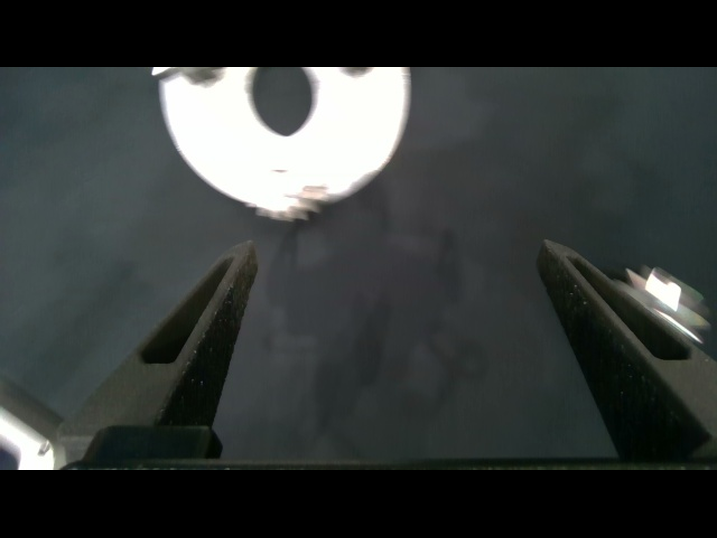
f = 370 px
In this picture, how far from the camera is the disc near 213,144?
22.2 cm

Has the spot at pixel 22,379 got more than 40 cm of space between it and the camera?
no

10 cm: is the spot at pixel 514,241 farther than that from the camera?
yes

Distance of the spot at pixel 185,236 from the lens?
24.0 cm

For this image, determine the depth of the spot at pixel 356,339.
25.6 cm

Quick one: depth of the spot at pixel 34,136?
22.8 cm

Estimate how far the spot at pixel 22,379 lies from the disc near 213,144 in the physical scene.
22.4 cm

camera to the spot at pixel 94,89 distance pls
22.2 cm

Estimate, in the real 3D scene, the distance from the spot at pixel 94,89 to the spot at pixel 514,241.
28.2 cm

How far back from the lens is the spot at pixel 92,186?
23.4 cm

